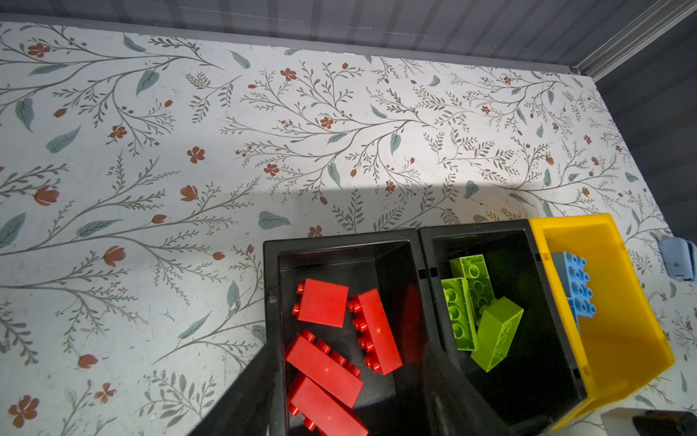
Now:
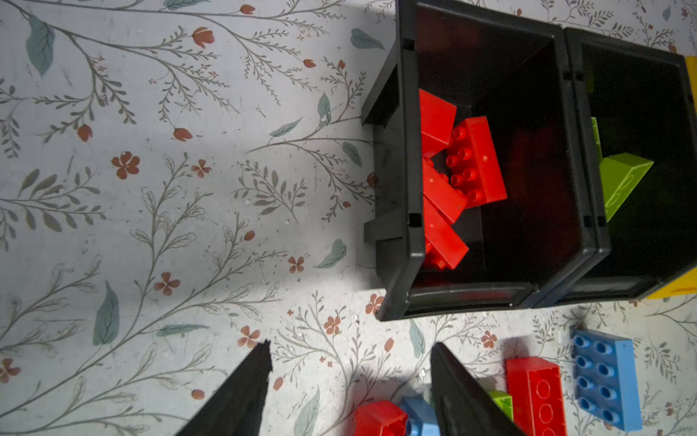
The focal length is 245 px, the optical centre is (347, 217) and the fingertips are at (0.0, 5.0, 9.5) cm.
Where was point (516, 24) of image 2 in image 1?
[372, 240]
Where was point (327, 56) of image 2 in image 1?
[236, 244]
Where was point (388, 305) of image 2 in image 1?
out of view
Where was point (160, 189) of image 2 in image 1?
[59, 428]
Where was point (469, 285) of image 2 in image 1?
out of view
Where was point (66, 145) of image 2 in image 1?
out of view
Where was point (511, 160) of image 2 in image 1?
[406, 322]
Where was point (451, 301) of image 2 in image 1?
out of view
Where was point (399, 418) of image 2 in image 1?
out of view
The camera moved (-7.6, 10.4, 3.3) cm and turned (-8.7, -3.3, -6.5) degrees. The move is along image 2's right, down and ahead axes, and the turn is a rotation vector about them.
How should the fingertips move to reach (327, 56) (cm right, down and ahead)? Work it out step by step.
Same point in image 1: (236, 244)
Lens distortion: small, but non-square pixels can throw off triangulation
Depth ≈ 20.7 cm
Right of the camera ≈ -1.7 cm
Down from the camera ≈ -12.7 cm
Offset = (right, down, depth) - fingertips = (-1.7, -12.7, 20.7) - (0.0, 5.0, 9.5) = (-1.7, -17.7, 11.2) cm
Would closing now pinch that exact spot? no
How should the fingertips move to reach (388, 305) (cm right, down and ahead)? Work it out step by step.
Same point in image 1: out of view, so can't triangulate
Depth ≈ 14.4 cm
Right of the camera ≈ 2.4 cm
Down from the camera ≈ 4.8 cm
Offset = (right, down, depth) - fingertips = (2.4, 4.8, 14.4) - (0.0, 5.0, 9.5) = (2.4, -0.2, 4.9) cm
Would closing now pinch that exact spot? no
